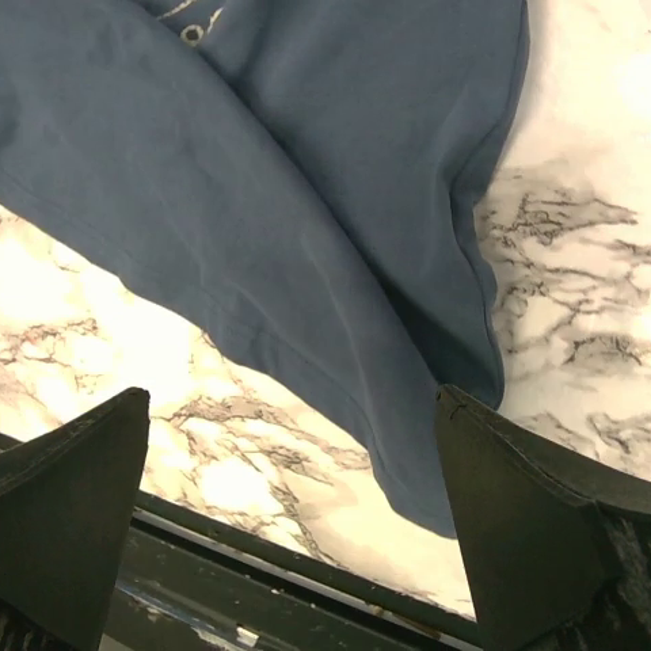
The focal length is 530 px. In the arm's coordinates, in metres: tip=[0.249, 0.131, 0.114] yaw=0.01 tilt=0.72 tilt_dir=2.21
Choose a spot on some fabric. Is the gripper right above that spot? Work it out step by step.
Fabric: at (273, 163)
Going straight down, the gripper lands at: (386, 321)
Error right in the picture ≈ -0.059 m
Error up in the picture ≈ 0.063 m
Picture right, in the arm's axes = (cos(yaw), sin(yaw)) = (cos(0.01), sin(0.01)) = (1.000, 0.010)
Picture up, in the arm's axes = (-sin(yaw), cos(yaw)) = (-0.010, 1.000)
Move = error right × picture right + error up × picture up = -0.059 × (1.000, 0.010) + 0.063 × (-0.010, 1.000) = (-0.060, 0.062) m
Goal = tip + move = (0.249, 0.131) + (-0.060, 0.062) = (0.189, 0.193) m
Length of the move = √((-0.060)² + 0.062²) = 0.086 m
Lined up (within 0.02 m)? 0.086 ≥ 0.02, so no
